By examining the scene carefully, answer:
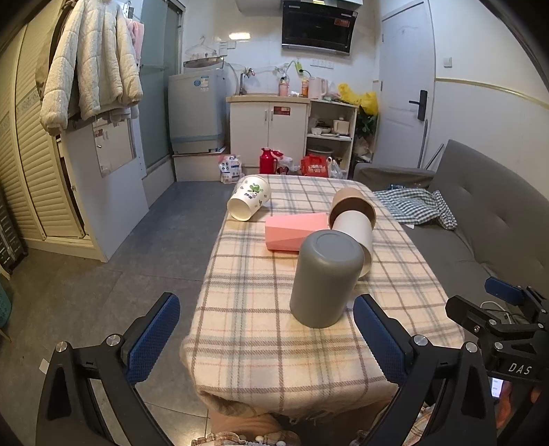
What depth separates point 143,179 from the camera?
140.0 cm

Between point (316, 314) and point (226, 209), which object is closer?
point (316, 314)

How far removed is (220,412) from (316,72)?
2539 mm

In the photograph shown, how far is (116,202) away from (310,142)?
1.778 m

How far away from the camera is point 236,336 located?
21.5 centimetres

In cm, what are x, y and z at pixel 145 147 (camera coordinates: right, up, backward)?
(-100.9, 61.3, -138.8)

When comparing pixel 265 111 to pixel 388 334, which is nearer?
pixel 388 334

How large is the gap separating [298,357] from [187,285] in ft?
2.716

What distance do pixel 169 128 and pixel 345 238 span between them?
2019mm

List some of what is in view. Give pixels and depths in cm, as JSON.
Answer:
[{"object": "grey cup", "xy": [325, 280], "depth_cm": 19.0}, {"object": "table", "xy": [274, 372], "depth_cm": 18.1}]

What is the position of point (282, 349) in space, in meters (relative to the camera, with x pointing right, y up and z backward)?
(0.010, -0.138, -0.205)

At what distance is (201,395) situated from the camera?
0.163m

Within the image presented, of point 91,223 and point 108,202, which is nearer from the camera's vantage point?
point 91,223

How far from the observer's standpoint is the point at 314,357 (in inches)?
7.76

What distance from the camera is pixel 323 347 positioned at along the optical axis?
0.207 m

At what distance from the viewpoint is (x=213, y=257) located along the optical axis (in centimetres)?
32.8

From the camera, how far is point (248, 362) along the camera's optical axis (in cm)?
18.9

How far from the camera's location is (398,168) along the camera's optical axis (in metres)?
1.101
